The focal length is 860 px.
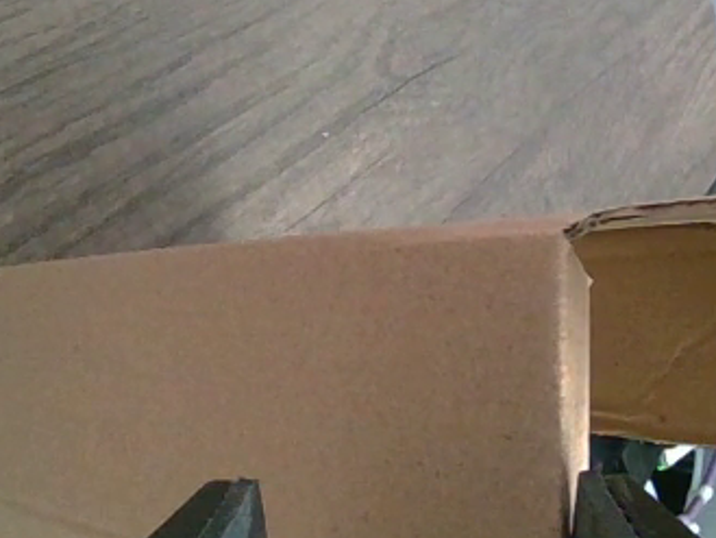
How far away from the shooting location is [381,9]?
0.34m

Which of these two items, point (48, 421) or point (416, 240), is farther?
point (48, 421)

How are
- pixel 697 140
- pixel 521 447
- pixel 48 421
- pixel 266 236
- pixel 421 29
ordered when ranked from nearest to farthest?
pixel 521 447
pixel 48 421
pixel 266 236
pixel 421 29
pixel 697 140

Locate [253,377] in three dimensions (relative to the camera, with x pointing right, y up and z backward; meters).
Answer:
(-0.016, -0.017, -0.139)

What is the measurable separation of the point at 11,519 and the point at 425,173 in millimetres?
215

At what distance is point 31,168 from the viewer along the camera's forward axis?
9.37 inches

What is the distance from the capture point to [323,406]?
0.13 meters

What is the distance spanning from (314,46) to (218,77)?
4.7 centimetres

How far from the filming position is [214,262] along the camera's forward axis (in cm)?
15.0

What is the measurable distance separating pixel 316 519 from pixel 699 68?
1.817ft

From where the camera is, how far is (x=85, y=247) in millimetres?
250

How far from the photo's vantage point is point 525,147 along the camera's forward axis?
419 mm

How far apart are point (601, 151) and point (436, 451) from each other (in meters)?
0.40

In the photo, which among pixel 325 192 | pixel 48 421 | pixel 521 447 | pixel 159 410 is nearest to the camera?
pixel 521 447

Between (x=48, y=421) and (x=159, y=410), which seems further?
(x=48, y=421)

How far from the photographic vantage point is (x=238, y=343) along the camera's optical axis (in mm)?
143

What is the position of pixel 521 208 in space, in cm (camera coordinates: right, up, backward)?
(8.1, 3.0, -41.6)

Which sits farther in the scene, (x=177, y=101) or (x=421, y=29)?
(x=421, y=29)

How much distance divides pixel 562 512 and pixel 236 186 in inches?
8.22

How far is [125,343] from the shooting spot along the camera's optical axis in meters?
0.17

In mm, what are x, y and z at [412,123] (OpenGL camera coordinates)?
(23, 61, -355)

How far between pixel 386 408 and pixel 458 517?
0.02 m

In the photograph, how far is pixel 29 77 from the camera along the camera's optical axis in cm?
23.7
